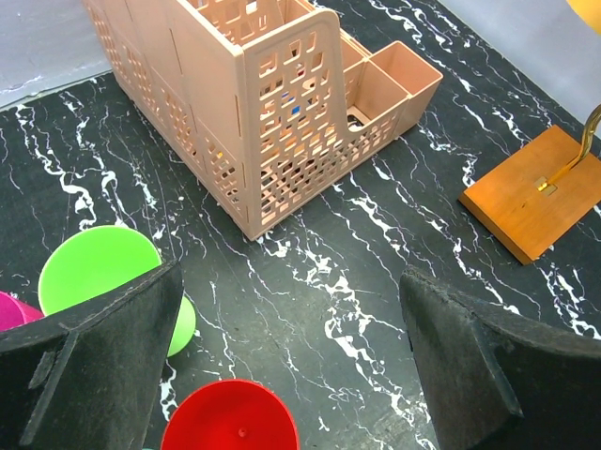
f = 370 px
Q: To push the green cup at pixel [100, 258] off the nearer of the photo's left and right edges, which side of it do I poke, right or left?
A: Right
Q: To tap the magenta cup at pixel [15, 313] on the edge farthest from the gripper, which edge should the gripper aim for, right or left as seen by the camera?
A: Left
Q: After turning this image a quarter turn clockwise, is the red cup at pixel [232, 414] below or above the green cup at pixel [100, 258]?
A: Below
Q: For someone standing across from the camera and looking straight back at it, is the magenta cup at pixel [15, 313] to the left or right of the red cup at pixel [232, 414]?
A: Right
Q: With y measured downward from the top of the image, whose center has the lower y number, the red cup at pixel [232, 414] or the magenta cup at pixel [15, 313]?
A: The magenta cup
